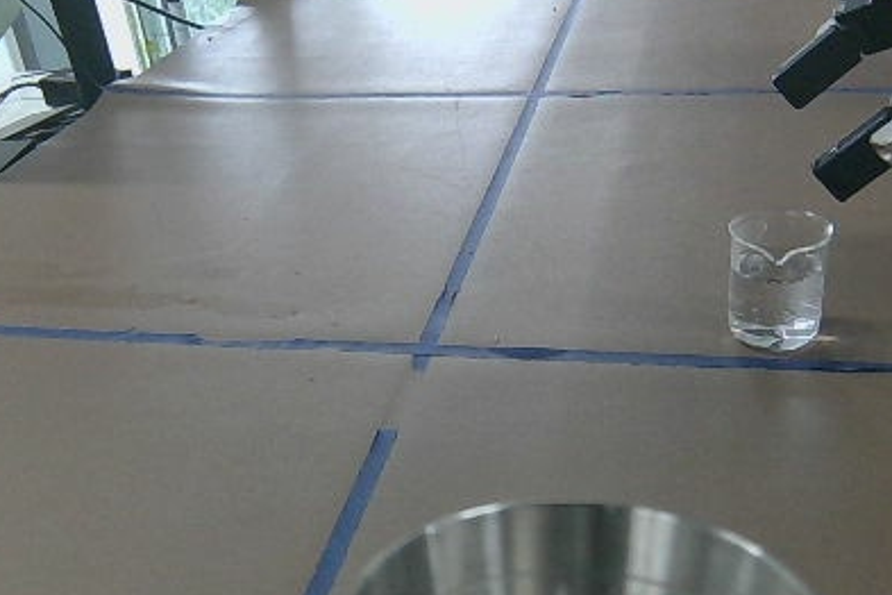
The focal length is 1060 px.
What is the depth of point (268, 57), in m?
1.040
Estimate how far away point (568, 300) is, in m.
0.599
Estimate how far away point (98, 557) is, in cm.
44.7
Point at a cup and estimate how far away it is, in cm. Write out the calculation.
Pixel: (777, 246)
Edge pixels: (729, 281), (822, 281)
Size in pixels = 822 - 729 = 93 px
Actual size ≈ 4.5 cm
Depth = focal length * actual size / size in pixels = 1060 * 4.5 / 93 = 51.3 cm
